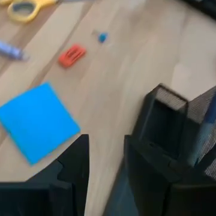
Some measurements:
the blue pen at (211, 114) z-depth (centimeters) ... 24
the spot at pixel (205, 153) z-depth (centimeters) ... 21
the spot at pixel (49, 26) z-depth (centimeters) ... 30
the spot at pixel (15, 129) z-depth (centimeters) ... 21
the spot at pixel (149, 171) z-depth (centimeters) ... 7
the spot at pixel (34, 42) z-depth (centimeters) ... 28
